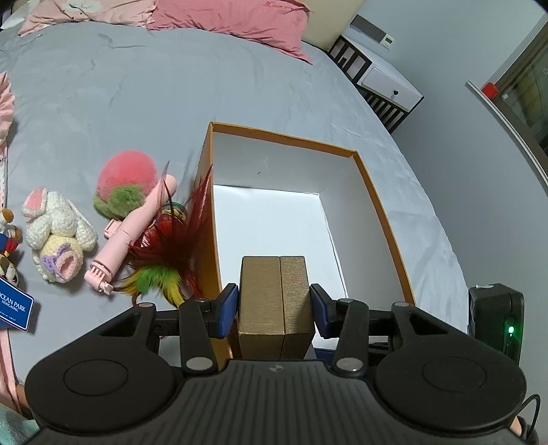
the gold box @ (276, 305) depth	13.2 cm
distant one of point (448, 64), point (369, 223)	point (448, 64)
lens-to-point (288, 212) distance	39.9 cm
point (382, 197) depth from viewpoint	57.3 cm
